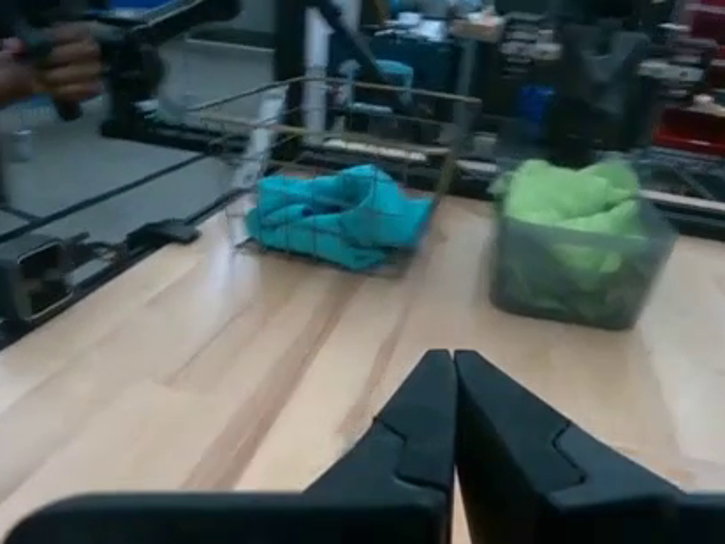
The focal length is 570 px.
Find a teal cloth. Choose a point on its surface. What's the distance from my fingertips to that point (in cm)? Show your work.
Where the fingertips would meet: pixel (458, 371), depth ≈ 10.9 cm
Teal cloth: pixel (340, 217), depth ≈ 48.3 cm
Forward = object depth − fingertip depth = 48.3 − 10.9 = 37.4 cm
Right of the fingertips ≈ -6.3 cm
Down from the fingertips ≈ -6.6 cm
Total distance = √(forward² + right² + down²) = √(37.4² + (-6.3)² + (-6.6)²) = 38.5 cm
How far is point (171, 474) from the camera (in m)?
0.283
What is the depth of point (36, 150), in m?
3.359
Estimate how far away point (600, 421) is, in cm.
35.7
